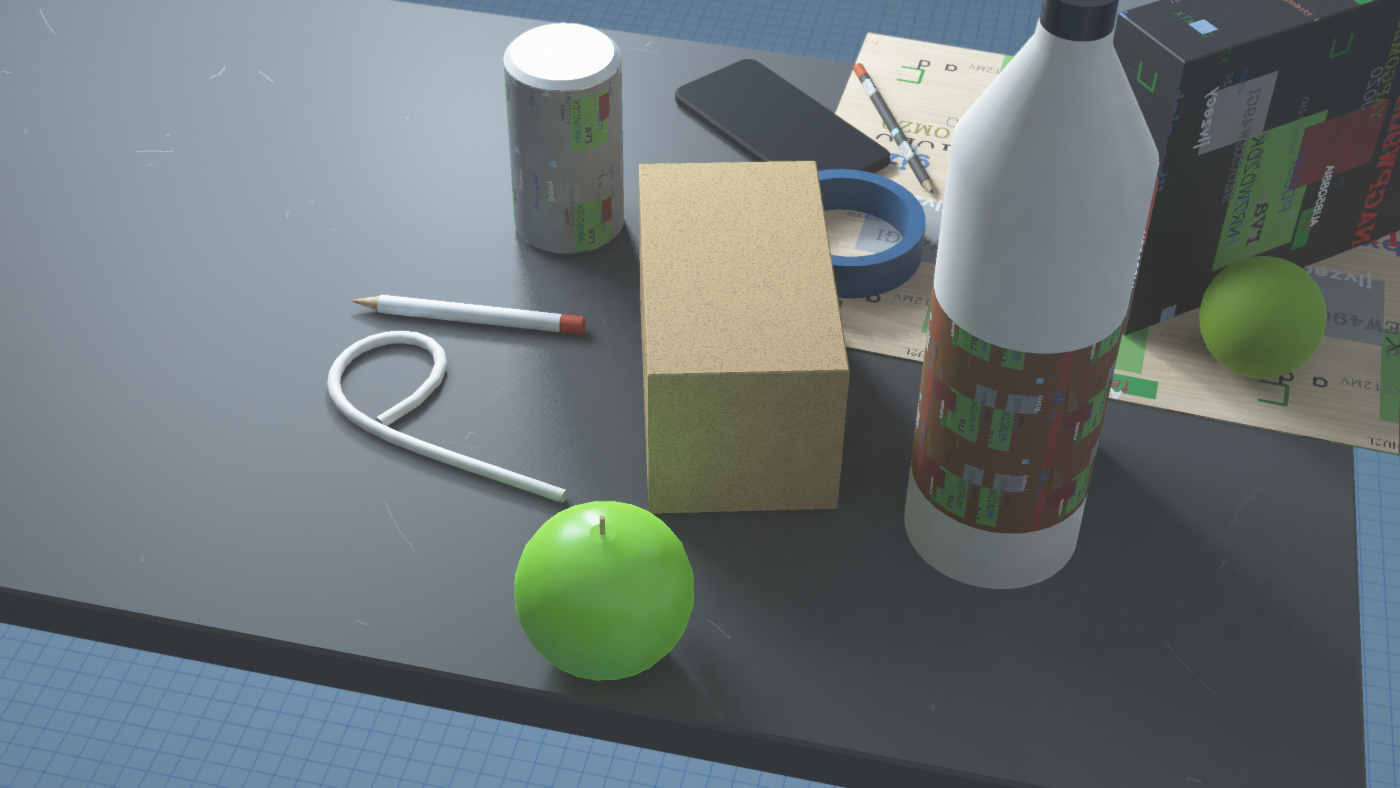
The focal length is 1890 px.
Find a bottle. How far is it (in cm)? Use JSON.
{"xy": [1029, 303], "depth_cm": 80.9}
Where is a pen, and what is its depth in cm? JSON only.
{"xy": [475, 314], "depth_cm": 106.7}
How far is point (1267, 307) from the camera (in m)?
1.001
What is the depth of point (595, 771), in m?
1.996
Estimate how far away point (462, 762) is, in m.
2.002
